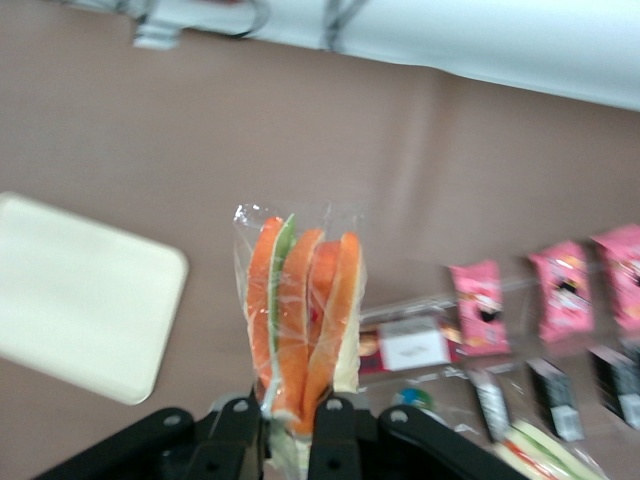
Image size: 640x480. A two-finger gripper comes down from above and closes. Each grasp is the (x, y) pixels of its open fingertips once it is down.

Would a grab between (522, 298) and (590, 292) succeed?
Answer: Yes

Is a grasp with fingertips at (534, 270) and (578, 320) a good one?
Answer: No

